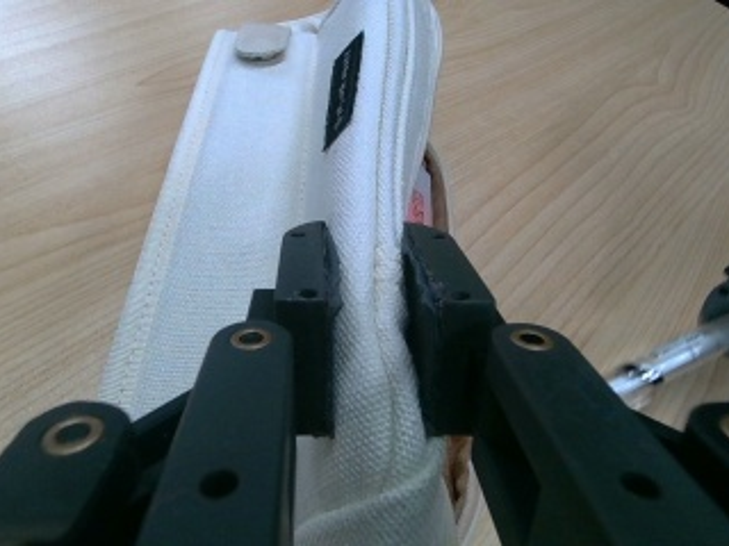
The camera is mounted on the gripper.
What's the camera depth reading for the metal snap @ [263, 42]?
Estimated at 24 cm.
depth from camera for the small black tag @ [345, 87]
Its depth is about 15 cm.
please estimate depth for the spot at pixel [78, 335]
17 cm.
